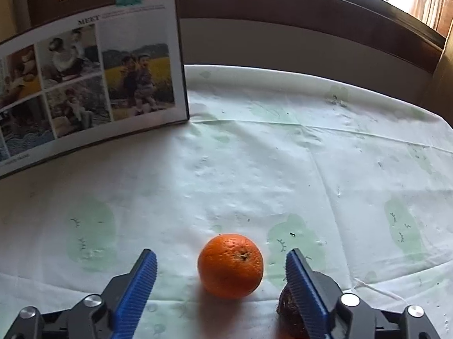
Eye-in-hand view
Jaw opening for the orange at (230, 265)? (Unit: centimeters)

~4 centimeters

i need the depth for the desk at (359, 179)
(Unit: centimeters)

~22 centimeters

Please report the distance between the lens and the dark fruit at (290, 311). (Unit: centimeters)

~12 centimeters

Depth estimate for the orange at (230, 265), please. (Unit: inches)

~5 inches

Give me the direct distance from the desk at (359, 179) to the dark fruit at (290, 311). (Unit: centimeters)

~16 centimeters

